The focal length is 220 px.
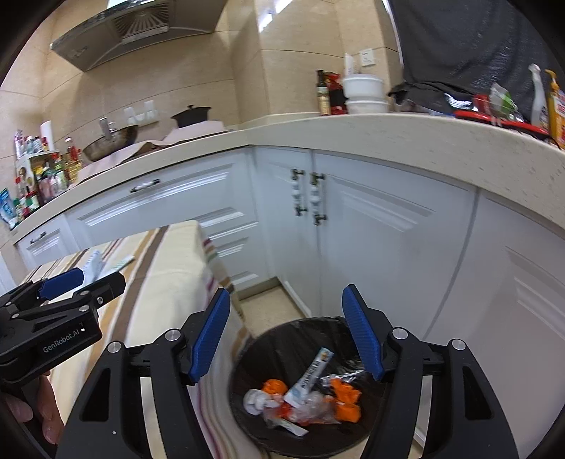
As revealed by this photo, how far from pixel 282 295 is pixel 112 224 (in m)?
0.826

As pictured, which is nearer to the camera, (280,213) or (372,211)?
(372,211)

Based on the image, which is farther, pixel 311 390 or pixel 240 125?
pixel 240 125

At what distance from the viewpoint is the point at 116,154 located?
0.626 m

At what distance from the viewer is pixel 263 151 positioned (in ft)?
2.223

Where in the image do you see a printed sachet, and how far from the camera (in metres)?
(311, 371), 0.344 metres

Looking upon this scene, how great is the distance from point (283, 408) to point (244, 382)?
0.290 ft

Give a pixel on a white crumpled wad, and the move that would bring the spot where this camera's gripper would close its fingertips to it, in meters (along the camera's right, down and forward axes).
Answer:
(256, 401), offset (-0.052, 0.248, 0.167)

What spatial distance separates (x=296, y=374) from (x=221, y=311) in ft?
1.154

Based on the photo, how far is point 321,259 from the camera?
55.4 cm

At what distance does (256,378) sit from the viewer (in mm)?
348

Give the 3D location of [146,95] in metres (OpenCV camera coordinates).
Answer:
(-0.800, -0.818, 0.850)

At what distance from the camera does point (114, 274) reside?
12.4 cm

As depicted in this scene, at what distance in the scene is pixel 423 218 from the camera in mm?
244

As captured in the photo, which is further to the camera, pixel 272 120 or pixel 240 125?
pixel 240 125

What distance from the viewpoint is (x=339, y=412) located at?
0.883ft

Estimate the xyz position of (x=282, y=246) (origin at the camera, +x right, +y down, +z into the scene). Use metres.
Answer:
(-0.011, 0.035, 0.817)

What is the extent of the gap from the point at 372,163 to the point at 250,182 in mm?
592

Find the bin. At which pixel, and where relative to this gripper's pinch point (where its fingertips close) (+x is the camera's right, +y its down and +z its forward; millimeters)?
[247, 357], offset (-70, 180, 218)

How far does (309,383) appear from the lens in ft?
1.080
